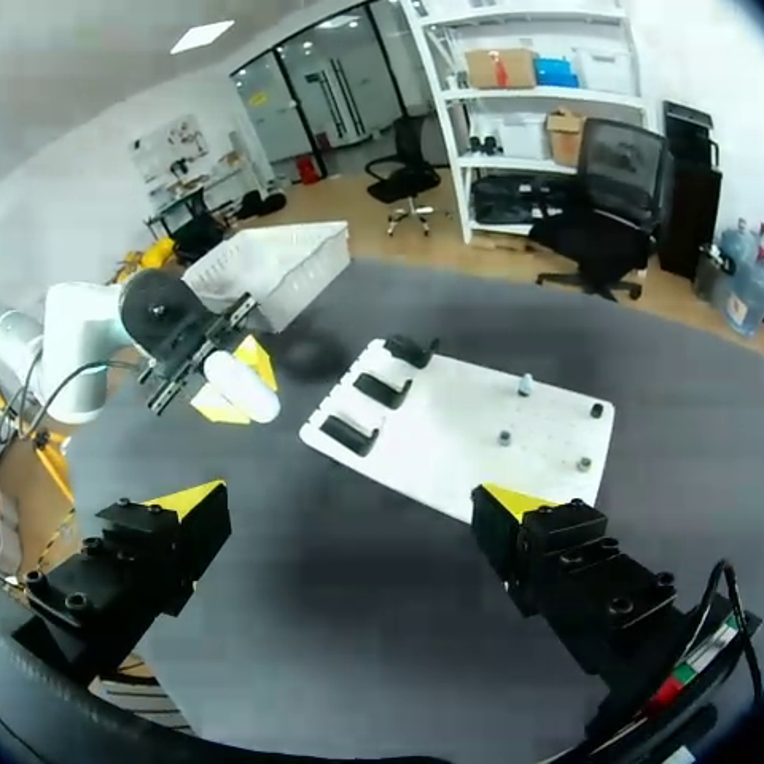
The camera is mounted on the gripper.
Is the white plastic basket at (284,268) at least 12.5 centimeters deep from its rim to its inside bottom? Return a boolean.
False
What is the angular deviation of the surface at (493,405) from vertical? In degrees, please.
About 90 deg.
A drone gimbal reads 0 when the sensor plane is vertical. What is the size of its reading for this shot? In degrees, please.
About 46 deg.
